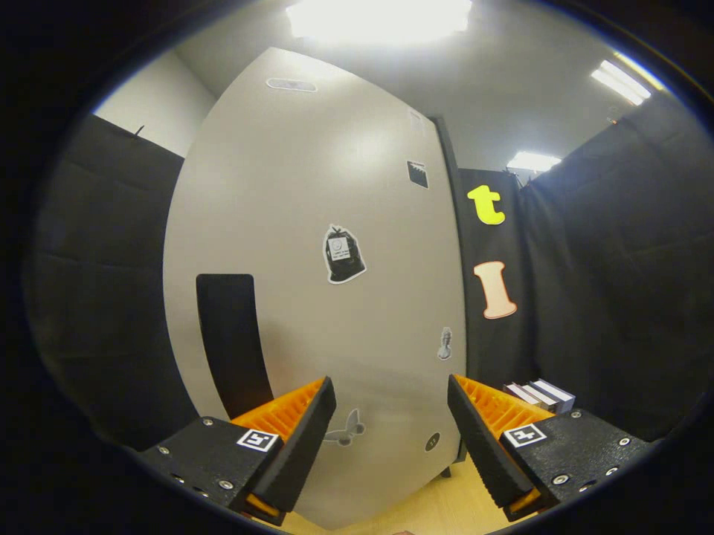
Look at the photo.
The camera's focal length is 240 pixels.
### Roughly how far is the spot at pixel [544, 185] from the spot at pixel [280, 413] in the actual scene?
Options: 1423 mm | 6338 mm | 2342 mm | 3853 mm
1423 mm

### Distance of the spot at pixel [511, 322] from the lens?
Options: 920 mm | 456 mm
920 mm

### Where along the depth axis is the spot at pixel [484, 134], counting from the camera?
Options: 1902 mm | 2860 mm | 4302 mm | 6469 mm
1902 mm

